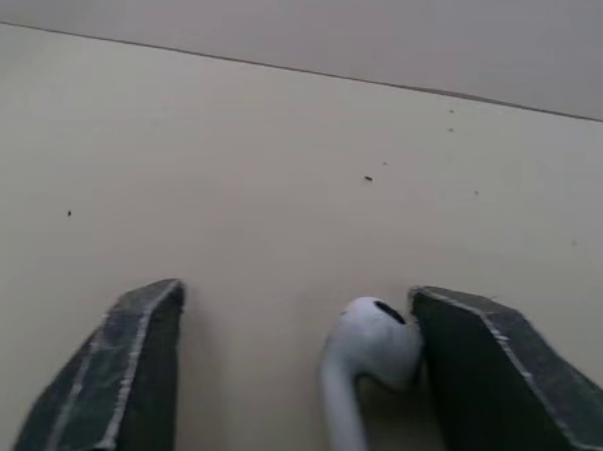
**Pixel [578, 427] vs pixel [424, 74]: is the first one nearer the camera?
a) Yes
b) No**
a)

**Give the 3D distance separating pixel [574, 241] and pixel [424, 74].
a) 33 mm
b) 17 mm
c) 64 mm
d) 123 mm**
c)

**Pixel [59, 426] and pixel [574, 241]: which is further from the camera?
a) pixel [574, 241]
b) pixel [59, 426]**
a)

**Range to pixel [237, 370]?
a) 96 mm
b) 57 mm**
a)

**Does the gap between the lens and pixel [146, 43] exceed 80 mm?
a) Yes
b) No**
a)

**Need depth of pixel [90, 407] from the camera.
a) 60 mm
b) 507 mm
c) 123 mm
d) 249 mm**
a)

